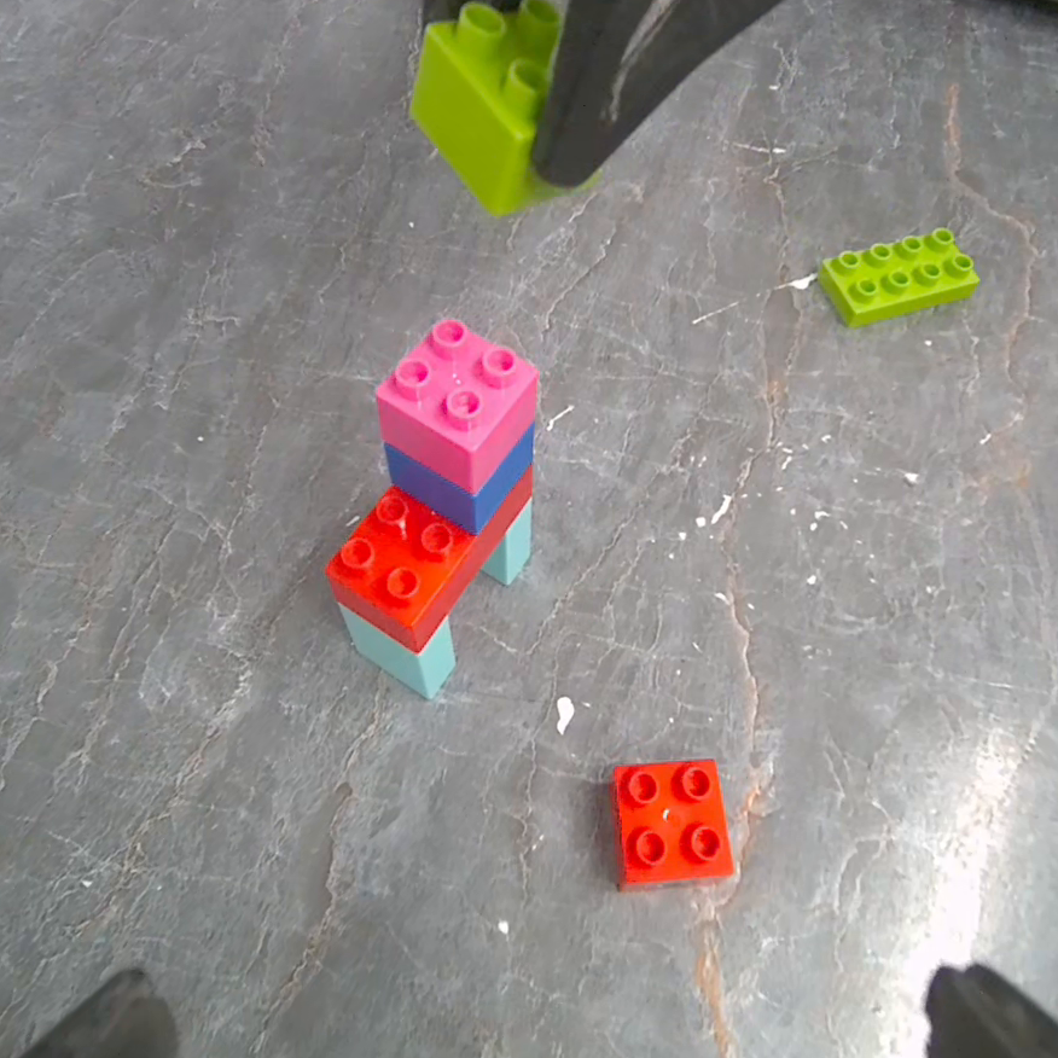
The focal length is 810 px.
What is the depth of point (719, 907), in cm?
24.7
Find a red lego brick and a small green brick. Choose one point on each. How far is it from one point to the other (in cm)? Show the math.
Red lego brick: at (670, 794), depth ~ 24.3 cm
Small green brick: at (888, 280), depth ~ 35.5 cm
Offset in the image plane ~ 21.0 cm
Depth offset = 35.5 - 24.3 = 11.2 cm
Straight-line distance = sqrt(offset in the image plane**2 + depth offset**2) = sqrt(21.0**2 + 11.2**2) = 23.8 cm
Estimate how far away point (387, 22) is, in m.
0.449
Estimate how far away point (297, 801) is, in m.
0.257
